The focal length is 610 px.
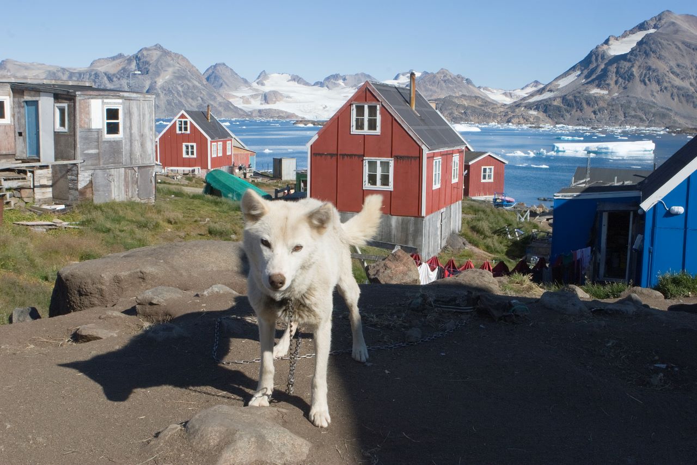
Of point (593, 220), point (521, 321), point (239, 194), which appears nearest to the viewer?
point (521, 321)

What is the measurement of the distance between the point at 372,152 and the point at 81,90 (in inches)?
454

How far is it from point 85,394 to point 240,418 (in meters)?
1.63

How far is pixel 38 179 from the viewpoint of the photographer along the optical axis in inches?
878

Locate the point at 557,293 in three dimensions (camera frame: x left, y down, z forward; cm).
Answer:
(-296, 85, 855)

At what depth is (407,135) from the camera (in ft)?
80.8

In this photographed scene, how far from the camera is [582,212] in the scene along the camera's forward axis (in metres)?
19.4

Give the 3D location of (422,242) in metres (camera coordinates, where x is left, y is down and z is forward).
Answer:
(-3.08, 0.43, 25.14)

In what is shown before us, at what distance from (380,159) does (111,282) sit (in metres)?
17.1

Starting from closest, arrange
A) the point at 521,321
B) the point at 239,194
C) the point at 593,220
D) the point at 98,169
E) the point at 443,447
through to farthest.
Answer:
the point at 443,447 → the point at 521,321 → the point at 593,220 → the point at 98,169 → the point at 239,194

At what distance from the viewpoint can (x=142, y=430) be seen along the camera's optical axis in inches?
177

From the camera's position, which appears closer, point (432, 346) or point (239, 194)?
point (432, 346)

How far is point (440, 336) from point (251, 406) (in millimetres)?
2703

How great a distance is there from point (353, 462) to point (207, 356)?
2.39 m

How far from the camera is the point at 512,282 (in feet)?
37.7

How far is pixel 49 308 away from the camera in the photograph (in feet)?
33.4

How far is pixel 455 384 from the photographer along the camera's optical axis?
553 centimetres

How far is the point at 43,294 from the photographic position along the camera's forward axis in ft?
41.0

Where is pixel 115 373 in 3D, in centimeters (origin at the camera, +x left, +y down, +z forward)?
(215, 130, 559)

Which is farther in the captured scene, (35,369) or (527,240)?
(527,240)

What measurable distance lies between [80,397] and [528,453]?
362cm

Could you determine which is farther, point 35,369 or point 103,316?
point 103,316

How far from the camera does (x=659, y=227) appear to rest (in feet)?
48.9
